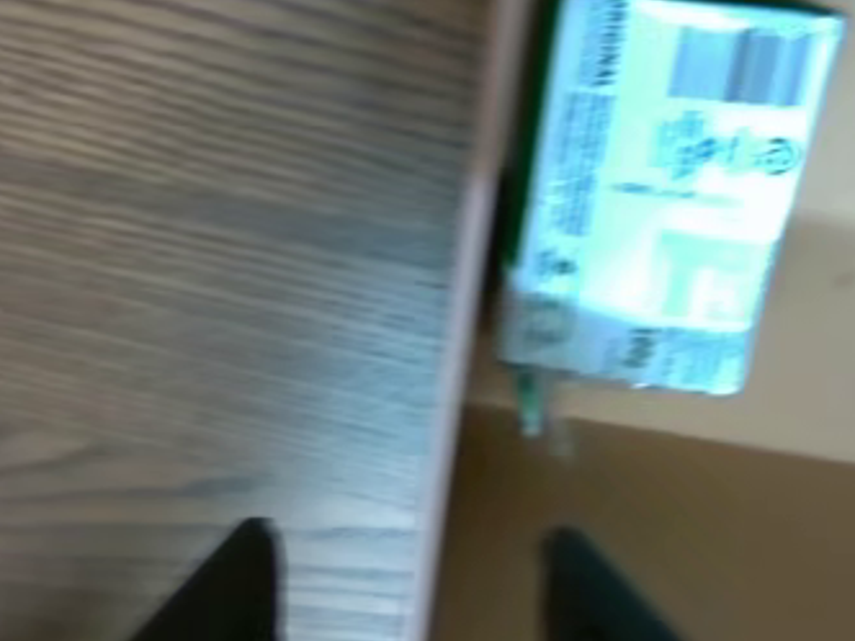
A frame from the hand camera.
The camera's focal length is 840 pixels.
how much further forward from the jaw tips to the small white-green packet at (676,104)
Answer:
It's 8.4 centimeters.
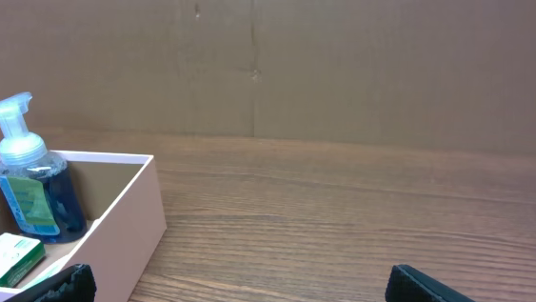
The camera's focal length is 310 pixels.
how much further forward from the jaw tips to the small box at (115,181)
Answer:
It's 25.7 centimeters.
